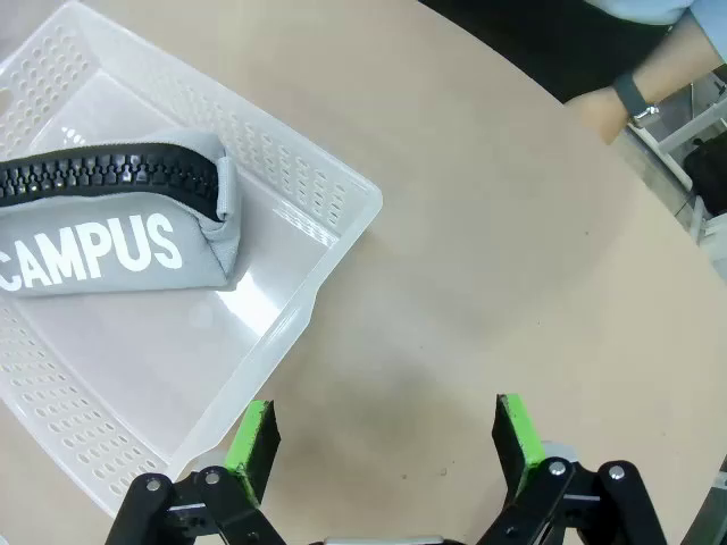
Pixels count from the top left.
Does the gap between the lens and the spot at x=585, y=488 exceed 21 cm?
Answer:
No
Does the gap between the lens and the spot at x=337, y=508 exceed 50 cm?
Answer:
No
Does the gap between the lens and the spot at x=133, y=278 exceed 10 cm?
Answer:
Yes
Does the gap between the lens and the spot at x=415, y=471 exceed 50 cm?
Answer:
No
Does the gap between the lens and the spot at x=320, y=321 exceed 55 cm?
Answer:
No
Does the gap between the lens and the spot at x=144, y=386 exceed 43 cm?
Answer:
No
